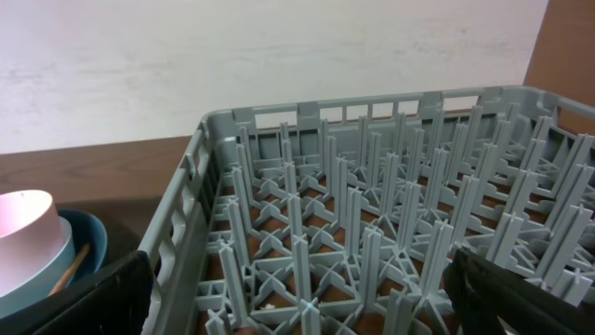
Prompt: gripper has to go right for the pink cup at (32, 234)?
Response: No.

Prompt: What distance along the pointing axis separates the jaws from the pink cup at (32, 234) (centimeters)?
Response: 13.1cm more.

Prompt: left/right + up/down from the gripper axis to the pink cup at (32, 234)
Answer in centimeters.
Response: Shift 22.1cm to the left and 8.4cm down.

